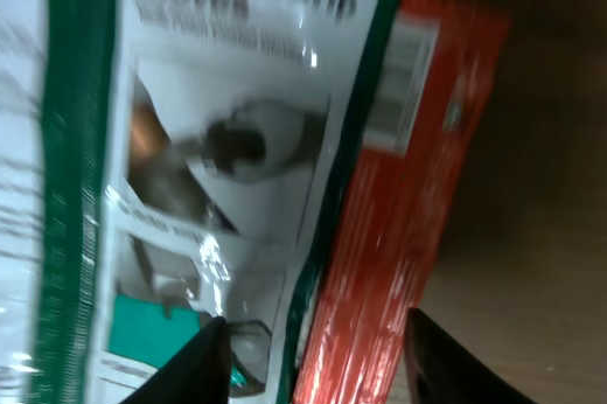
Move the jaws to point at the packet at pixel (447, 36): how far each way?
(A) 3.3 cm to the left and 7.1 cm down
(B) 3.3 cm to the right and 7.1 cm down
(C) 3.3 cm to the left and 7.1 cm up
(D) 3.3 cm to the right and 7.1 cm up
(D)
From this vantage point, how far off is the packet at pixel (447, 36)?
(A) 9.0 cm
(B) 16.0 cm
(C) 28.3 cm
(A)
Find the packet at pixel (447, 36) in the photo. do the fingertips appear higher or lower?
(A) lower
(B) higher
(A)
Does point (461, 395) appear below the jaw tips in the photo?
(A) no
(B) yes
(B)
